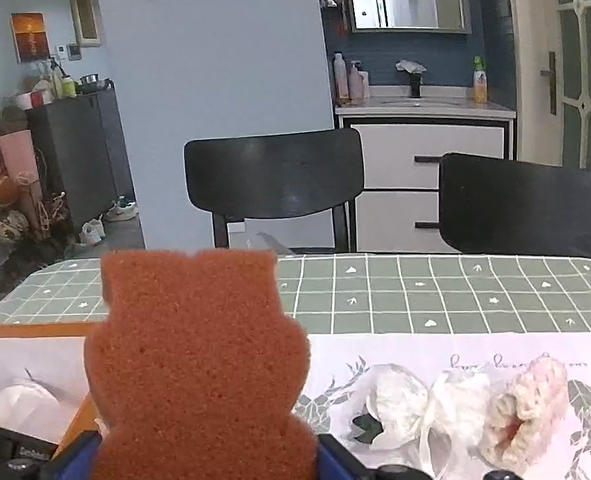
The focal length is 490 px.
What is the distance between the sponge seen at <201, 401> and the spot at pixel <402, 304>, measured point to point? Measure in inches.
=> Around 20.5 inches, point to point.
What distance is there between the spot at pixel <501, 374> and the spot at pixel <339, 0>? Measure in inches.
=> It's about 83.1 inches.
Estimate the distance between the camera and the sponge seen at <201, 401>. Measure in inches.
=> Estimated at 4.7 inches.
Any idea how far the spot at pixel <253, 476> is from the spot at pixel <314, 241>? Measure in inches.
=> approx 78.8 inches
